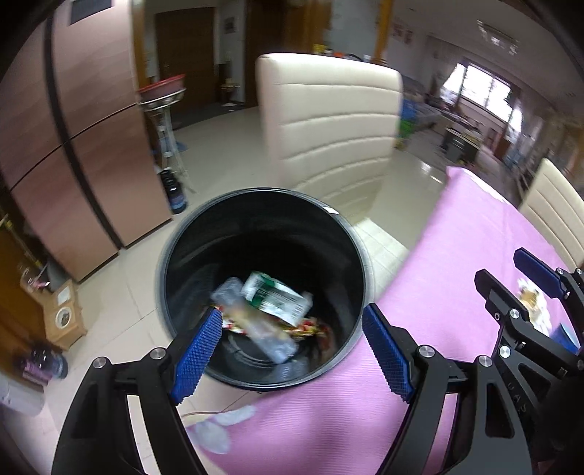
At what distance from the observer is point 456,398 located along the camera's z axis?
0.140m

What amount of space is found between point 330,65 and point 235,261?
0.385 metres

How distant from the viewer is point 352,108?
380 mm

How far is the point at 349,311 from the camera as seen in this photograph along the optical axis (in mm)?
245

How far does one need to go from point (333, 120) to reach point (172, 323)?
16.16 inches

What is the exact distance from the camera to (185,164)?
70.45 inches

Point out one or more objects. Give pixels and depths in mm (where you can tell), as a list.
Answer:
- cream padded chair [329,121]: 365 mm
- clear plastic bottle [256,325]
- black round bin [256,205]: 269 mm
- pink-clothed table [456,238]: 283 mm
- copper-coloured fridge [73,128]
- red wrapper [310,329]: 328 mm

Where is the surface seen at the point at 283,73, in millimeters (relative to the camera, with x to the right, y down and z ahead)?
(-13, -255, 256)

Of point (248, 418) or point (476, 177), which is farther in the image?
point (476, 177)

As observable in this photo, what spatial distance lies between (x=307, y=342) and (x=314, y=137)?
1.148 ft

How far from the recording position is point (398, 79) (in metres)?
0.392

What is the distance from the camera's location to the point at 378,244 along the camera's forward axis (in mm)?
671

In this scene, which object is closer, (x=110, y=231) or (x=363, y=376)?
(x=363, y=376)

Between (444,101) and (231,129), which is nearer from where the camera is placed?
(231,129)

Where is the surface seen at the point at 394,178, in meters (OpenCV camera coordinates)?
(0.916, -0.624, 1.798)

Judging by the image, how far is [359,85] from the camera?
0.356 meters

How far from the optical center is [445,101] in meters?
3.530

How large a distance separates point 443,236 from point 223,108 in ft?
11.867
